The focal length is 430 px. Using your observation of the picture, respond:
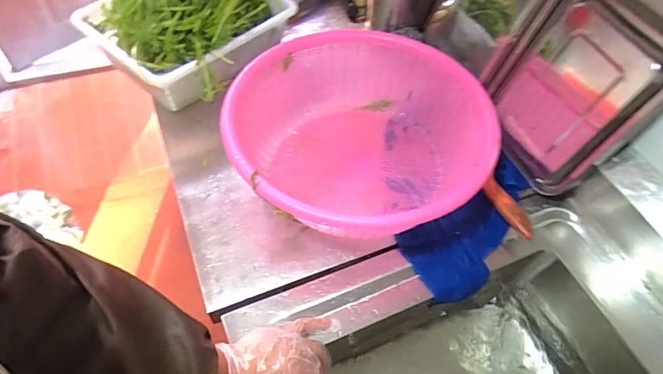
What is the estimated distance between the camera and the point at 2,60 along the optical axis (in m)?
1.913

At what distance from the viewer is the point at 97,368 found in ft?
1.098

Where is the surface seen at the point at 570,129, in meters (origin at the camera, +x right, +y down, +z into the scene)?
(0.342, -0.082, 0.605)

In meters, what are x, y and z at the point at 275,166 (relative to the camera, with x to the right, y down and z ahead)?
(-0.087, -0.031, 0.674)

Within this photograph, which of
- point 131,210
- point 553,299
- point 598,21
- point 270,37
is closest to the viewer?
point 598,21

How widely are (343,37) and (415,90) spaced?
14.8cm

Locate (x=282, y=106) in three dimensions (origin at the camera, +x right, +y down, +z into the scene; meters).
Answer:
(-0.079, -0.132, 0.707)

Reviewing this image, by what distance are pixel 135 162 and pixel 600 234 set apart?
61.86 inches

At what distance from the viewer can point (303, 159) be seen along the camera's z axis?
67.7cm

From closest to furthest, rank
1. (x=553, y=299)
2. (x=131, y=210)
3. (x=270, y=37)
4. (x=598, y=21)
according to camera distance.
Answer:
(x=598, y=21) < (x=553, y=299) < (x=270, y=37) < (x=131, y=210)

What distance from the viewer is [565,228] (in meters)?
0.654

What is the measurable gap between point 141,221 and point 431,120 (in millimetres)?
1219

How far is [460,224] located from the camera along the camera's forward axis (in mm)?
666

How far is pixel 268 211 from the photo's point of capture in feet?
2.074

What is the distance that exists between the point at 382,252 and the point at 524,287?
0.298 meters

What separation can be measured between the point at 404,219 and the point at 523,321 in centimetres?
35.8

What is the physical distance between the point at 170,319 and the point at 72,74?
6.839ft

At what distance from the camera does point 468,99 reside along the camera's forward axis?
2.094 feet

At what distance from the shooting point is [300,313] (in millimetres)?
557

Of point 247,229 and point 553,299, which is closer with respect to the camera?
point 247,229

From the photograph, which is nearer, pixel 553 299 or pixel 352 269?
pixel 352 269

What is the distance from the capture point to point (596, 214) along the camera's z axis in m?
0.642

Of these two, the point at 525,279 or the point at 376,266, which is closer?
the point at 376,266
